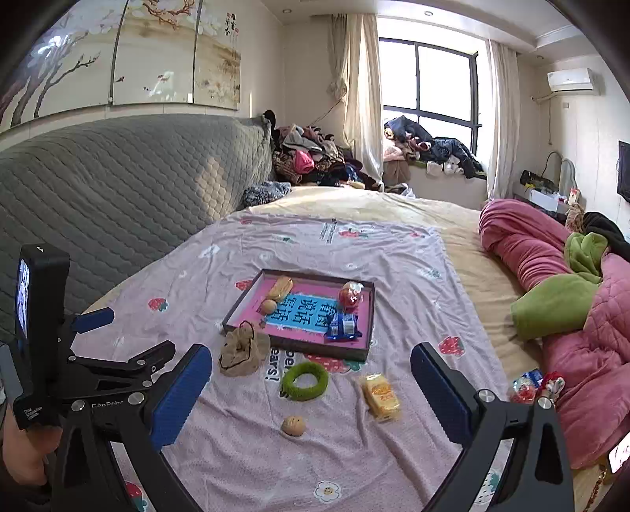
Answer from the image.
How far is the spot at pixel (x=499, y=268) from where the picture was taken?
71.7 cm

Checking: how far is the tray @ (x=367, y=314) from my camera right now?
53.7 cm

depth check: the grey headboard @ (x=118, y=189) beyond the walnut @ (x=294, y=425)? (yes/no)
Yes

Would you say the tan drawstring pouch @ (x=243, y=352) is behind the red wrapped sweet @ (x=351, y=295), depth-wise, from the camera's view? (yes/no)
No

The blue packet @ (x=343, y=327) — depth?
47.3 cm

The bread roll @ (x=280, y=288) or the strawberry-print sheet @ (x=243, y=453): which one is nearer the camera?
The strawberry-print sheet

